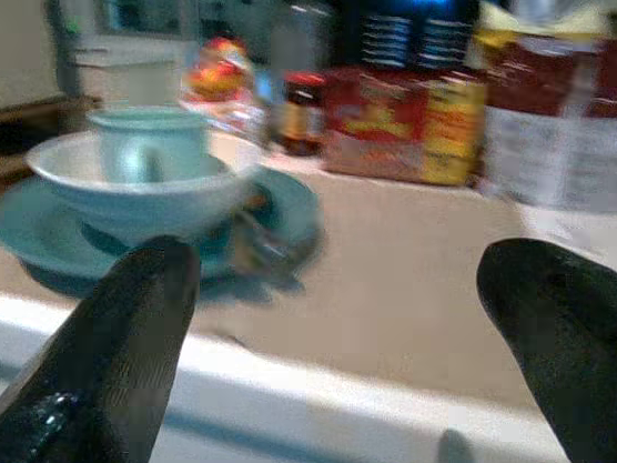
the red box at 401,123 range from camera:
511 millimetres
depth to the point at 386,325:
270 millimetres
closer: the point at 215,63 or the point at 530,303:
the point at 530,303
